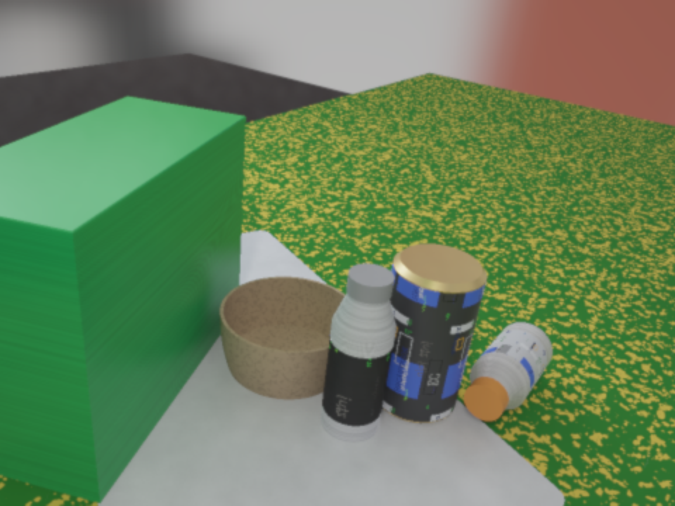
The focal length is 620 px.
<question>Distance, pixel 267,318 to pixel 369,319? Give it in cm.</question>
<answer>approximately 17 cm</answer>
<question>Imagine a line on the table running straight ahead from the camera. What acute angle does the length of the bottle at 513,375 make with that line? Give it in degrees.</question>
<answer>approximately 31°</answer>
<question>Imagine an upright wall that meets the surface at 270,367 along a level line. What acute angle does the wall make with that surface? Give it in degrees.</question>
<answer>approximately 5°</answer>
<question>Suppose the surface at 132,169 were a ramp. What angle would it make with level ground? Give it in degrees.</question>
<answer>approximately 0°</answer>
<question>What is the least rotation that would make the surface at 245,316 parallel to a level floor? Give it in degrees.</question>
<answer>approximately 80°</answer>
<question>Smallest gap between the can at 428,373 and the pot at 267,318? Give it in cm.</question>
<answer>approximately 2 cm</answer>
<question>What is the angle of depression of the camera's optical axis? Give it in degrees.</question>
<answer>approximately 27°</answer>
